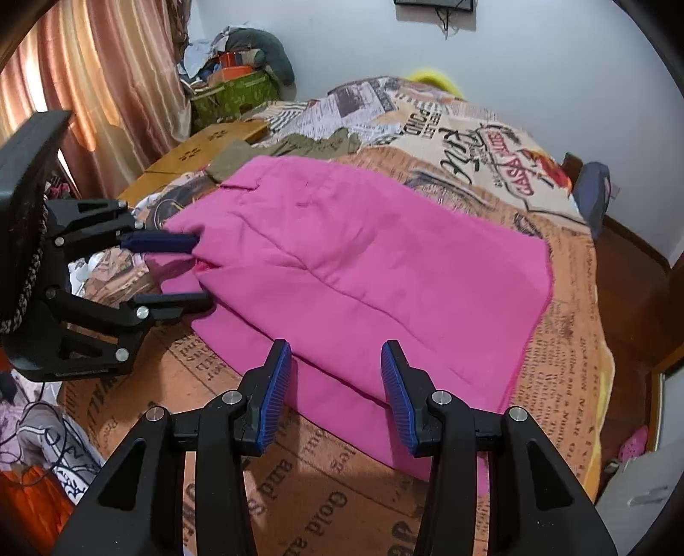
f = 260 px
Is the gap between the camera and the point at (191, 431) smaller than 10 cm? yes
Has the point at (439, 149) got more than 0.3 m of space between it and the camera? yes
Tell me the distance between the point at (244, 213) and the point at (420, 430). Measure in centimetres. Somewhere around 18.5 cm.
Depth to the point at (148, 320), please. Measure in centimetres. Approximately 11.7 cm.
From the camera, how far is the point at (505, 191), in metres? The point at (505, 191) sits about 0.330 m away.
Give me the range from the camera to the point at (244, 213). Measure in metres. Close to 0.192 m.
